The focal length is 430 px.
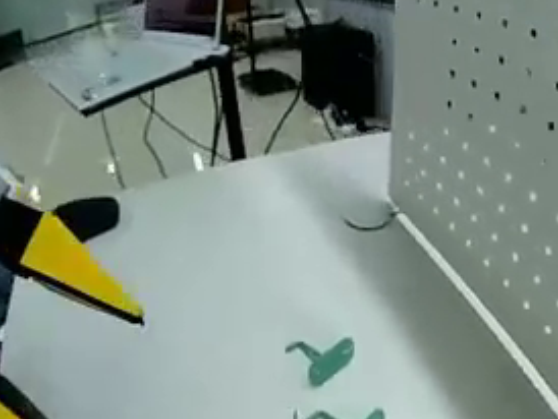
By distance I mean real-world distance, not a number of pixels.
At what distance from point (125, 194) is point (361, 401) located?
1.327ft

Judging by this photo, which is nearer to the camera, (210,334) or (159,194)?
(210,334)

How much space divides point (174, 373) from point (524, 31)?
13.46 inches

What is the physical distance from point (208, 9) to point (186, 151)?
202.5 centimetres

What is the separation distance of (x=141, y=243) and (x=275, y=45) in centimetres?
432.8

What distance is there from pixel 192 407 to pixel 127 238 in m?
0.233

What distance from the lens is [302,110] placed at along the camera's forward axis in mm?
2906

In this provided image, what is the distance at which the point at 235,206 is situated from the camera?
49.1cm

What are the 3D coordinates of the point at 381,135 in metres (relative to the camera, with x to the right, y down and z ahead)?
(0.152, -0.113, 0.624)

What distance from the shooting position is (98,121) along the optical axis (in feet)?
10.585

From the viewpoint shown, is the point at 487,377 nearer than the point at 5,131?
Yes

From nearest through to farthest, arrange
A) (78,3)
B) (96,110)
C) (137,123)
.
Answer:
(96,110) < (137,123) < (78,3)

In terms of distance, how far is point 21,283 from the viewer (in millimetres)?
407

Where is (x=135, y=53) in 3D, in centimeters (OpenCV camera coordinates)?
(-27.9, -31.0, 77.1)

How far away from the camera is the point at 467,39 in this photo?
0.271 m

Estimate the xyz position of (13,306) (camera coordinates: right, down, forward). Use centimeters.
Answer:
(-27.9, 9.3, 38.0)

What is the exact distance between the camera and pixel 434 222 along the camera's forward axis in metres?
0.378

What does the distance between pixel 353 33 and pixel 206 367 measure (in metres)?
2.432

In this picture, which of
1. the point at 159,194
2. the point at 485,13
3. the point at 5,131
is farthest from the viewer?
the point at 5,131

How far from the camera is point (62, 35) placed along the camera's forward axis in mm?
5435

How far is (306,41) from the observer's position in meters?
2.587

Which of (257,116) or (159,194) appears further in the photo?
(257,116)

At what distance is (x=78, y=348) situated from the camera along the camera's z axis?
1.082ft
